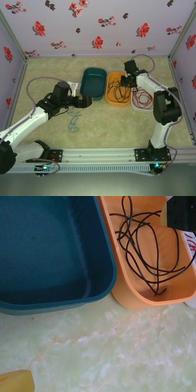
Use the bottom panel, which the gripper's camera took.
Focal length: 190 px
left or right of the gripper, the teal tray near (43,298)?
Confirmed: left.
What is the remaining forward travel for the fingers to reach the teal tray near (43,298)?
15.5 centimeters in the pointing direction.
